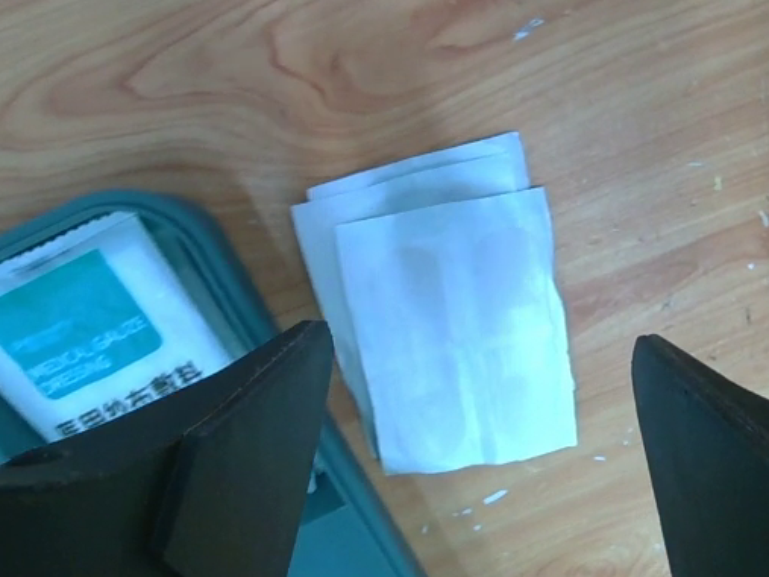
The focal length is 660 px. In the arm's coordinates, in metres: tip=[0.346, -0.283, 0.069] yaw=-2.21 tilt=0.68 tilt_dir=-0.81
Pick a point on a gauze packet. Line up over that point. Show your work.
Gauze packet: pixel (69, 330)
Where the gripper would land: (458, 286)
Error right in the picture ≈ -0.106 m
Error up in the picture ≈ -0.007 m
Picture right, in the arm's axes = (cos(yaw), sin(yaw)) = (cos(-2.21), sin(-2.21)) = (-0.597, -0.803)
Picture up, in the arm's axes = (-sin(yaw), cos(yaw)) = (0.803, -0.597)
Move = error right · picture right + error up · picture up = -0.106 · (-0.597, -0.803) + (-0.007) · (0.803, -0.597) = (0.058, 0.089) m
Goal = tip + move = (0.346, -0.283) + (0.058, 0.089) = (0.404, -0.194) m
Distance to move = √(0.058² + 0.089²) = 0.106 m
Lined up to begin with (within 0.02 m)? 0.106 ≥ 0.02, so no
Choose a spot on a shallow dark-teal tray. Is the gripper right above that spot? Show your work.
Shallow dark-teal tray: pixel (225, 268)
Where the gripper would land: (458, 286)
Error right in the picture ≈ -0.063 m
Error up in the picture ≈ 0.011 m
Picture right, in the arm's axes = (cos(yaw), sin(yaw)) = (cos(-2.21), sin(-2.21)) = (-0.597, -0.803)
Picture up, in the arm's axes = (-sin(yaw), cos(yaw)) = (0.803, -0.597)
Move = error right · picture right + error up · picture up = -0.063 · (-0.597, -0.803) + 0.011 · (0.803, -0.597) = (0.046, 0.044) m
Goal = tip + move = (0.346, -0.283) + (0.046, 0.044) = (0.392, -0.239) m
Distance to move = √(0.046² + 0.044²) = 0.064 m
Lined up (within 0.02 m)? 0.064 ≥ 0.02, so no
